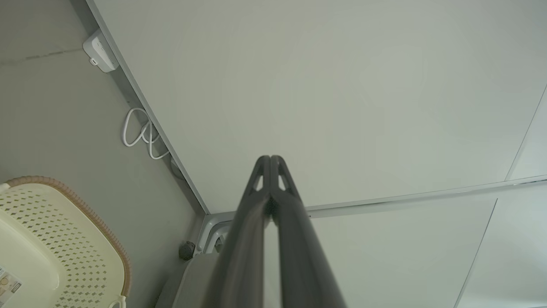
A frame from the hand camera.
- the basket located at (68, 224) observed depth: 36.8 cm
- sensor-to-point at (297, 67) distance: 58.6 cm
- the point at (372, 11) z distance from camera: 50.6 cm
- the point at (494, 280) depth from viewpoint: 106.7 cm
